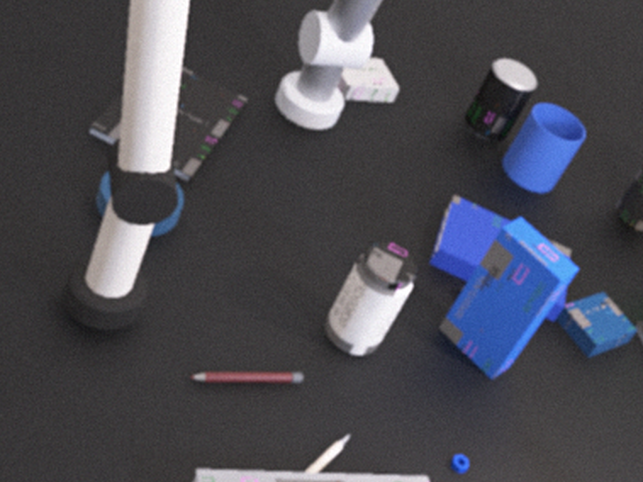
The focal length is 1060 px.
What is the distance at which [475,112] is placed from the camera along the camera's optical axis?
5.238ft

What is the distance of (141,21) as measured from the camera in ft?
2.85

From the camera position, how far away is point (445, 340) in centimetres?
126.5

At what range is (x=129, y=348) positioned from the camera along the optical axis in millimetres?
1100

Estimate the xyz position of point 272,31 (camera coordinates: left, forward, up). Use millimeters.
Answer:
(74, 1618, 321)

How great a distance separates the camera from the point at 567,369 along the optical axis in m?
1.30

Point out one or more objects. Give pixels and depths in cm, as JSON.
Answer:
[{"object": "pen", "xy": [246, 377], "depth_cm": 111.2}, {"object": "mug", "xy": [542, 150], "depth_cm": 151.0}]

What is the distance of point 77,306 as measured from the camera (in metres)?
1.09

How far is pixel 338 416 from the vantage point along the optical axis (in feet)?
3.70

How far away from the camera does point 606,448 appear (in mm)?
1227

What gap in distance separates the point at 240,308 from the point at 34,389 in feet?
0.82

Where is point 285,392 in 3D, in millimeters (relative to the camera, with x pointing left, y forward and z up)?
(36, 1126, -159)
